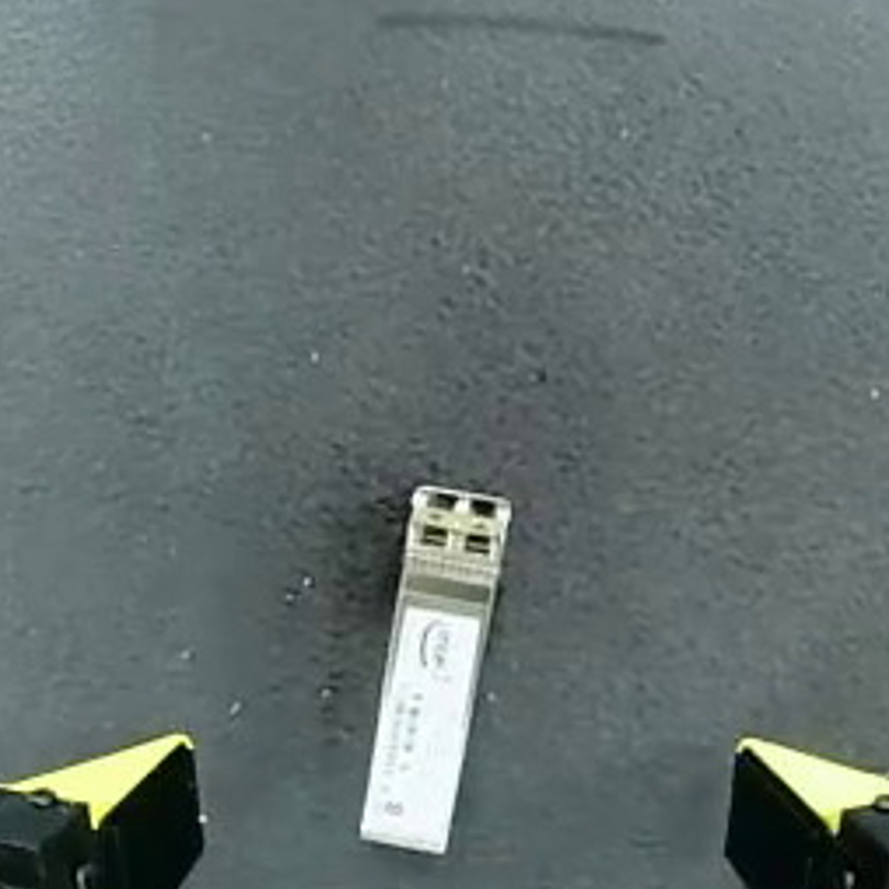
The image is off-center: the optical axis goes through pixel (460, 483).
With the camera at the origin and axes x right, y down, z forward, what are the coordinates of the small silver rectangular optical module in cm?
(-0.5, 2.9, 10.7)
